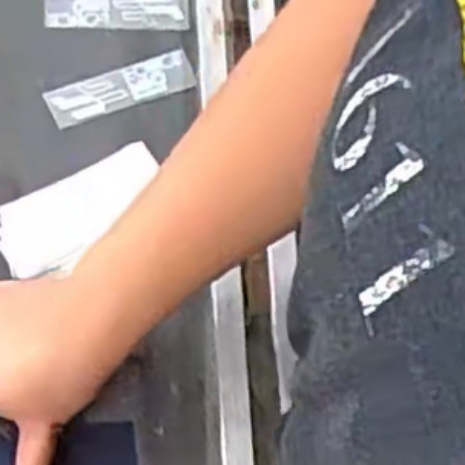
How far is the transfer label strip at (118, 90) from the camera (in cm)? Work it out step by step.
Edge pixels: (49, 111), (192, 67)
Actual size ≈ 9.6 cm
Apparent size = √((192 − 49)² + (111 − 67)²) = 150 px
Focal length ≈ 930 px
Distance = focal length × actual size ÷ apparent size = 930 × 9.6 ÷ 150 = 59.5 cm
